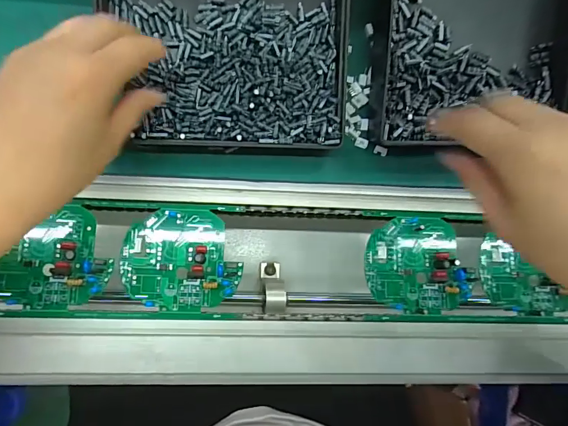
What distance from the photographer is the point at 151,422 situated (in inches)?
18.46

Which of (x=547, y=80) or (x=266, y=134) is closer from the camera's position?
(x=266, y=134)

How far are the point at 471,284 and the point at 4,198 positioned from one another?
1.167 ft

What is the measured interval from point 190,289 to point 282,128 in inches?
6.00

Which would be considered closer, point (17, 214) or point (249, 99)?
point (17, 214)

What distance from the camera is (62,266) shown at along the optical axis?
29.8 cm

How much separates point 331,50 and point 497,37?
0.506ft

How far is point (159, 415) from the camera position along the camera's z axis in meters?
0.476

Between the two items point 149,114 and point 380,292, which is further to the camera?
point 380,292

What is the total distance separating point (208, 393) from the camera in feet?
1.669

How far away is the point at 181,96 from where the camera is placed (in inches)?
12.20

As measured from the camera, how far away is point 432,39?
0.342 meters

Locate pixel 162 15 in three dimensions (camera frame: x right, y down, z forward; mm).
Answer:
(-97, -156, 303)

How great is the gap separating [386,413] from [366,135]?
0.487 metres

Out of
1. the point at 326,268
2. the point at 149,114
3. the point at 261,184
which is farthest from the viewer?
the point at 326,268

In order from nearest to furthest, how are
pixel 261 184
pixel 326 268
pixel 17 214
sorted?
pixel 17 214 < pixel 261 184 < pixel 326 268

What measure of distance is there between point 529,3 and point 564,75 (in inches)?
2.74

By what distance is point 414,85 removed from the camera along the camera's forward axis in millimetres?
336

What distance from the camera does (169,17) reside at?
30.5cm

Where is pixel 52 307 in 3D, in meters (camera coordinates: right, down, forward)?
(-0.185, 0.075, 0.299)

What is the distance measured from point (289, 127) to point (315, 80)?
0.147 ft

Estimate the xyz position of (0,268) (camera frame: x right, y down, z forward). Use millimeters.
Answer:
(-224, 44, 294)

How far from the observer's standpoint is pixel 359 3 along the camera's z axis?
35.6 cm
